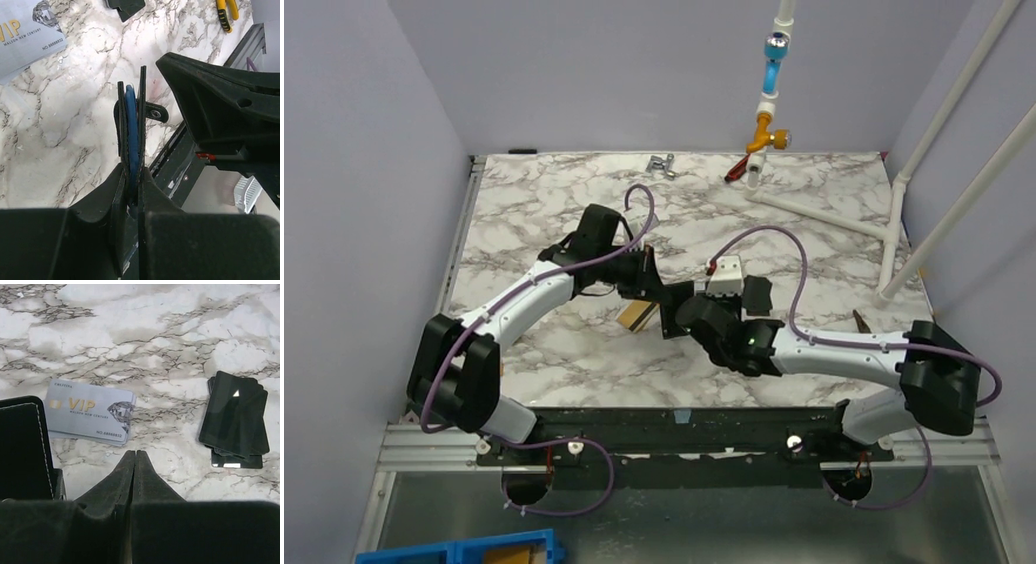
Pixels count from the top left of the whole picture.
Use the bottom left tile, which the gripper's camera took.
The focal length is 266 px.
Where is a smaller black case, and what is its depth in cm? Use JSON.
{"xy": [235, 418], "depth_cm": 27.6}
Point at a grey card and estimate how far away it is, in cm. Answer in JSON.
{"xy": [90, 411], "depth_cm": 26.6}
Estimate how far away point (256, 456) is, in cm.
27.2
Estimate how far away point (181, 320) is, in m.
0.314
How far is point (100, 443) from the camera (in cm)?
26.5
